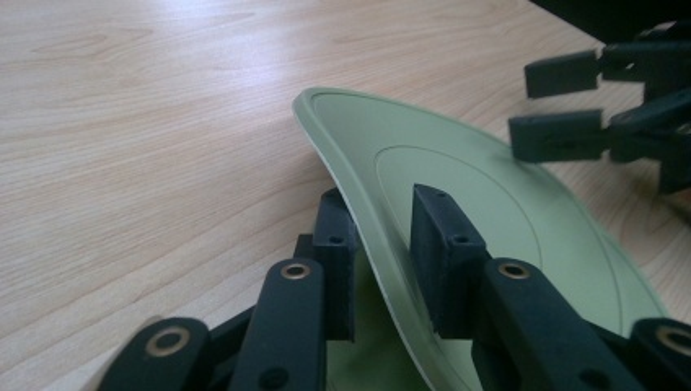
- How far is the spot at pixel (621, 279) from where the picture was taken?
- 0.166 metres
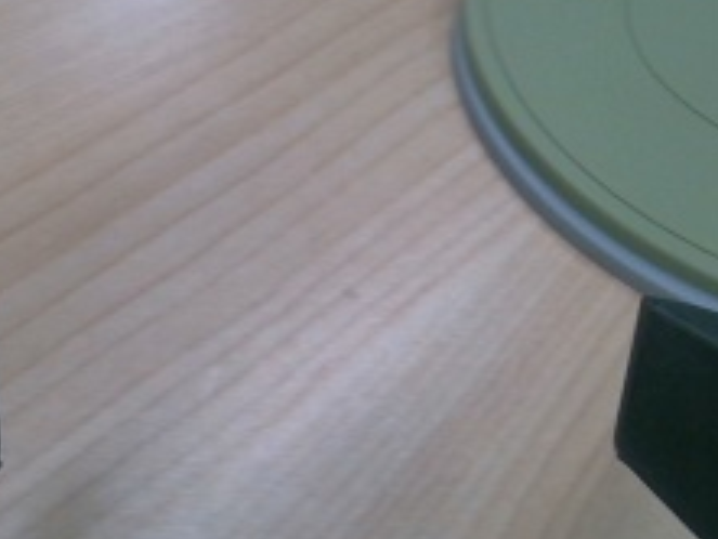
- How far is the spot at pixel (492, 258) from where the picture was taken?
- 0.154 metres
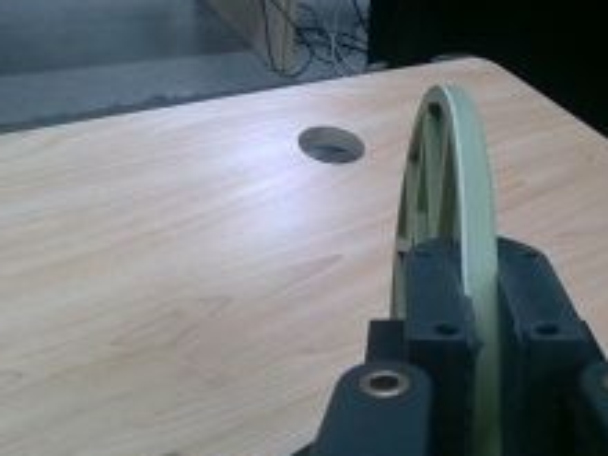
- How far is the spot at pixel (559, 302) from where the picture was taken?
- 0.082 metres
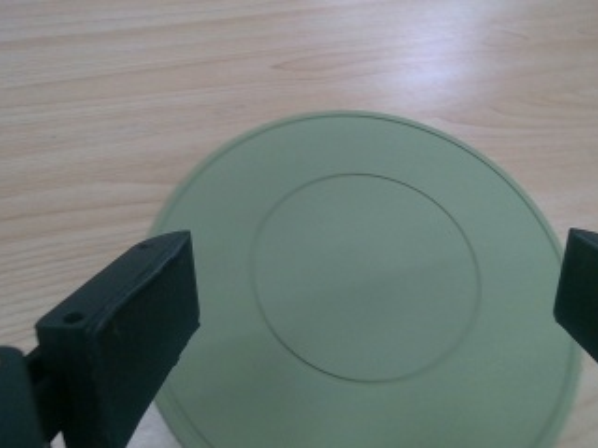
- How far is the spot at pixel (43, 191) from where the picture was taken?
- 0.170 metres
